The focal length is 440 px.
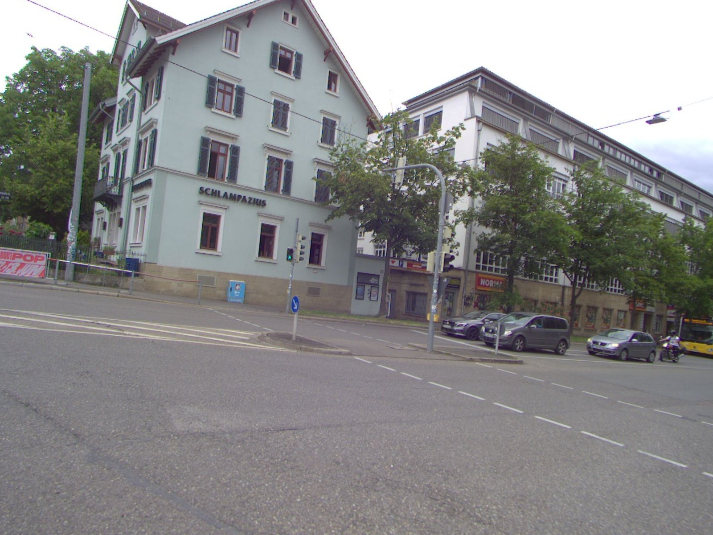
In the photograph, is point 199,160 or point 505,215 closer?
point 199,160

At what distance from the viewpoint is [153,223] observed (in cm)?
2051

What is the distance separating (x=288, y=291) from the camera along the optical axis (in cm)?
2447

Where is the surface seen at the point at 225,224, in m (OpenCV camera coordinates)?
(-6.70, -2.12, 22.46)

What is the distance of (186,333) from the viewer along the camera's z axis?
10060 mm

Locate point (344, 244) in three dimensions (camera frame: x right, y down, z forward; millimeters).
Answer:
(-738, -1285, 26535)

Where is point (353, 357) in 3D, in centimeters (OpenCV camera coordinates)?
(-8, 195, 984)

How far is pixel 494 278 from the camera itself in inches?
1344

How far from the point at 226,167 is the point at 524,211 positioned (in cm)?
1783

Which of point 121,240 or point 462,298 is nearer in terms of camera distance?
point 121,240

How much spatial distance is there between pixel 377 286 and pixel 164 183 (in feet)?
44.6

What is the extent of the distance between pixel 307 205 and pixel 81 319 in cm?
1618

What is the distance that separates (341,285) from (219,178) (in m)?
9.76

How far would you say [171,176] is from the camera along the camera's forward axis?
68.9ft

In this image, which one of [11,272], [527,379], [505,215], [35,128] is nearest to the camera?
[527,379]

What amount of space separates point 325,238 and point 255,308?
6.26 metres

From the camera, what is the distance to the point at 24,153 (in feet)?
110

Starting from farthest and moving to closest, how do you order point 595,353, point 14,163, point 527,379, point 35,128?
point 35,128 → point 14,163 → point 595,353 → point 527,379

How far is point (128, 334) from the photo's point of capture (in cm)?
867

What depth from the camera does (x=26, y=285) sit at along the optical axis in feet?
51.6

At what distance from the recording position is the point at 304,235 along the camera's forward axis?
2503 cm

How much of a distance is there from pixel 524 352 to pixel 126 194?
71.4 feet

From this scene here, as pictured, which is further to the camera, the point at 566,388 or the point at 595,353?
the point at 595,353
